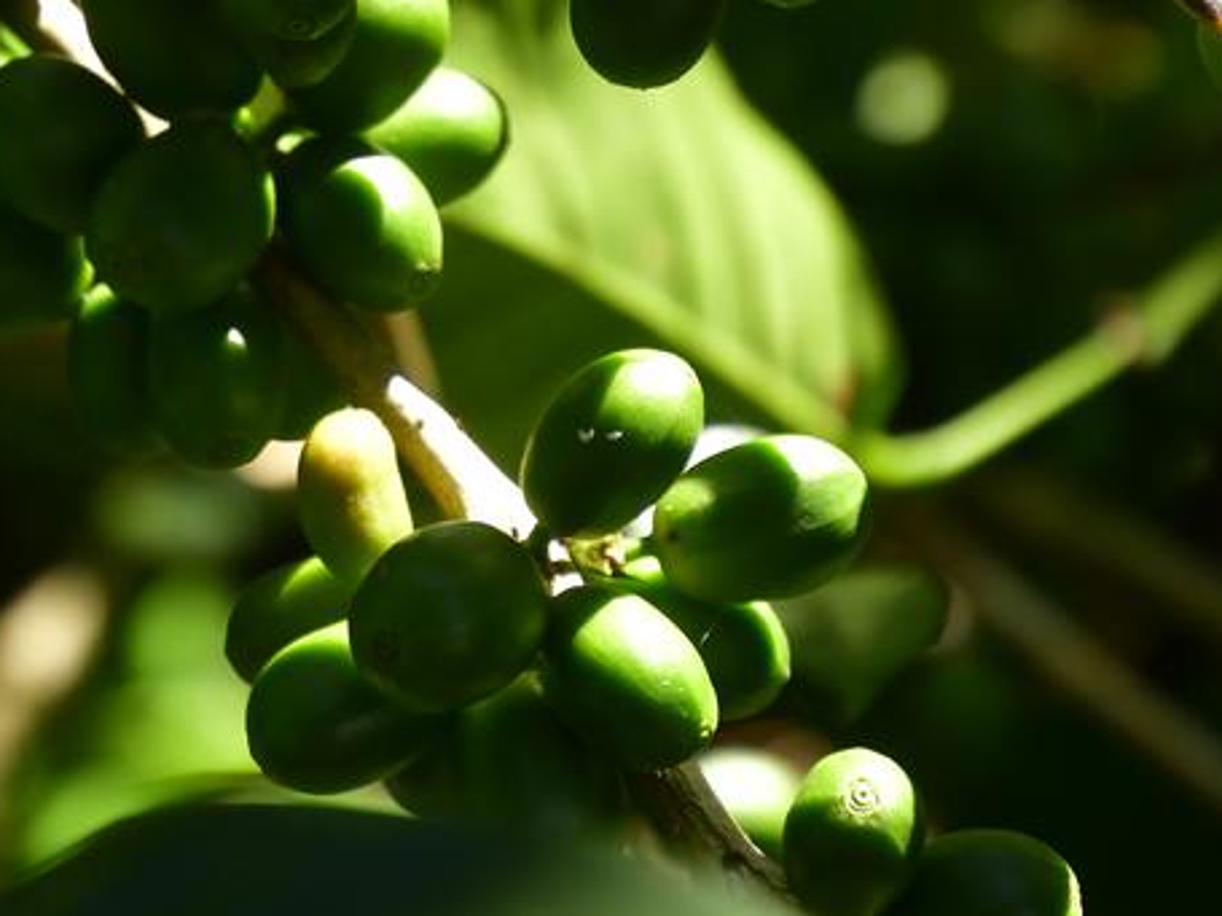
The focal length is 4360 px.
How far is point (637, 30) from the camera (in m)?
0.293
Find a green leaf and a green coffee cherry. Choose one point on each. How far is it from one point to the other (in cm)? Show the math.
Green leaf: pixel (635, 232), depth ≈ 40.9 cm
Green coffee cherry: pixel (761, 519), depth ≈ 29.3 cm
Gap across the image ≈ 1.1 cm
Depth gap = 40.9 - 29.3 = 11.6 cm
Distance = √(gap across the image² + depth gap²) = √(1.1² + 11.6²) = 11.7 cm
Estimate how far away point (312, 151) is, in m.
0.317
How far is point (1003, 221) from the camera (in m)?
0.460
